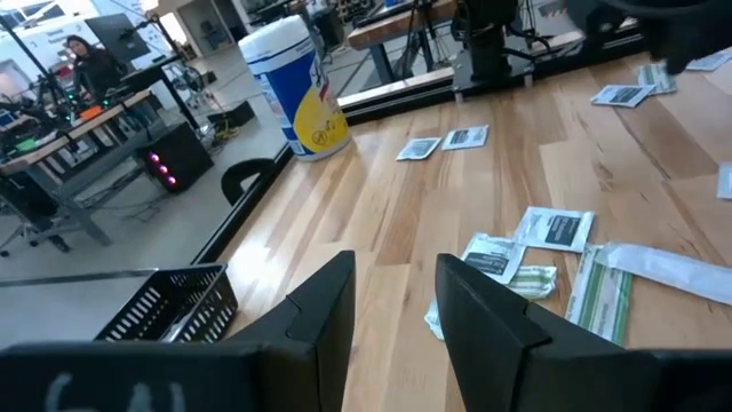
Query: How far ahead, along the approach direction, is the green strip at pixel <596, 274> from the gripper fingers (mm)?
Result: 152 millimetres
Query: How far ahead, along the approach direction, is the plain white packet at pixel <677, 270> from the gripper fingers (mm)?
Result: 132 millimetres
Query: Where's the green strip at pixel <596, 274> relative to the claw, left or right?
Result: right
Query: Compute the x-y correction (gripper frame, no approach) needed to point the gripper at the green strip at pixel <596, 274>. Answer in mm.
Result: right by 164 millimetres, then down by 87 millimetres
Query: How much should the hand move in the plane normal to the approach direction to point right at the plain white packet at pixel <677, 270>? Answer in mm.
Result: right by 207 millimetres, then down by 73 millimetres
